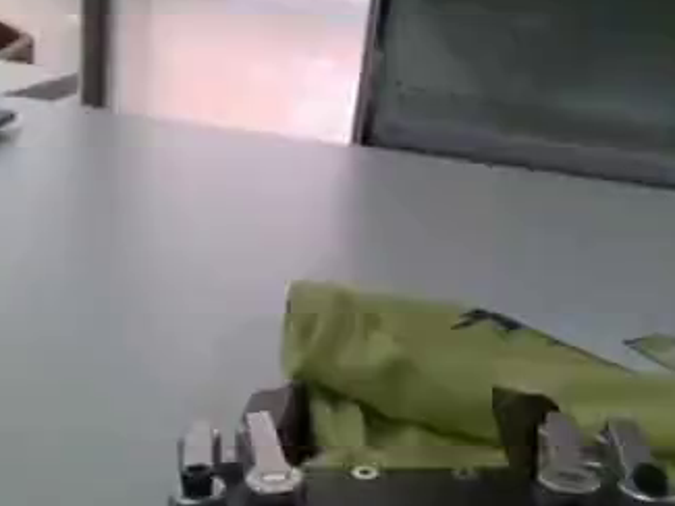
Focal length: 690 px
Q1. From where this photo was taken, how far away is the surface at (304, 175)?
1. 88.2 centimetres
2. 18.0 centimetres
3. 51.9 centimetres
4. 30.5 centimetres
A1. 3. 51.9 centimetres

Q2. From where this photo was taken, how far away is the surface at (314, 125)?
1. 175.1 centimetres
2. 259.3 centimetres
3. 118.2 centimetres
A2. 1. 175.1 centimetres

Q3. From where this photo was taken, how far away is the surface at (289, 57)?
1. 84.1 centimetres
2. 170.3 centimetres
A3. 2. 170.3 centimetres

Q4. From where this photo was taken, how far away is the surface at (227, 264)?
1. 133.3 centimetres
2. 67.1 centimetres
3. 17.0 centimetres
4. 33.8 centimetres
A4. 4. 33.8 centimetres

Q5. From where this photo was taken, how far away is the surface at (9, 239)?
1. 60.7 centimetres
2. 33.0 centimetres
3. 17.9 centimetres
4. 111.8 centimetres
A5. 2. 33.0 centimetres

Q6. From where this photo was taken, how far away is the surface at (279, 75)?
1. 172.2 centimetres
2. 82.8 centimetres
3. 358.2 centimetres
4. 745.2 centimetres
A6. 1. 172.2 centimetres

